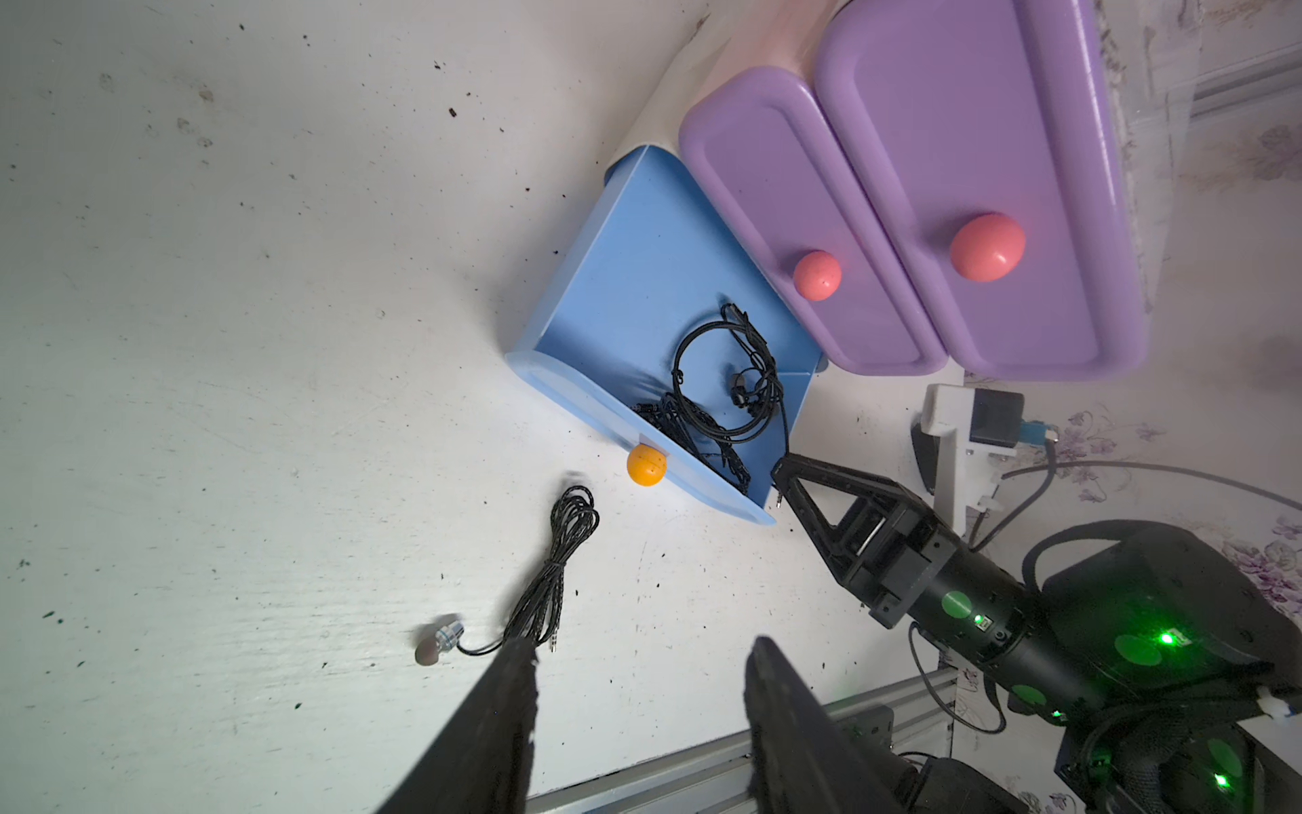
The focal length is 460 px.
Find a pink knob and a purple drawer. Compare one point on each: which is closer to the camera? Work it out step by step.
Pink knob: at (987, 247), depth ≈ 16.7 cm
Purple drawer: at (761, 154), depth ≈ 19.4 cm
Comparison: 16.7 < 19.4
Closer to the camera: pink knob
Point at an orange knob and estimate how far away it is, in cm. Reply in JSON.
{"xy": [648, 464], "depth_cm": 25.1}
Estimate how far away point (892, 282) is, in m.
0.216
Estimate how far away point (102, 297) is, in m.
0.168
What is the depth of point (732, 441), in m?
0.320
